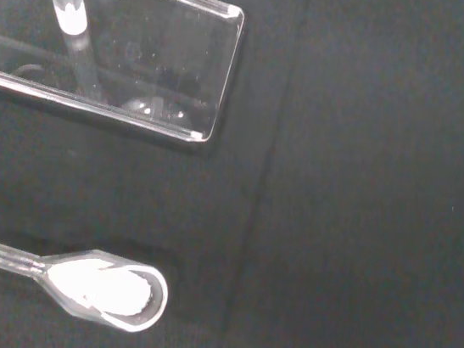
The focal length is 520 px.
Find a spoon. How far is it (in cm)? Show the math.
Position in the image: (102, 291)
Opposite edges: (67, 313), (84, 251)
Size in the image = sqrt((84 - 67)^2 + (313 - 251)^2) = 64 px
Physical size: about 3.3 cm
Distance = focal length * physical size / size in the image = 520 * 3.3 / 64 = 26.8 cm
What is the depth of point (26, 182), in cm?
29.9
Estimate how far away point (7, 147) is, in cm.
30.0
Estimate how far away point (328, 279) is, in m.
0.33
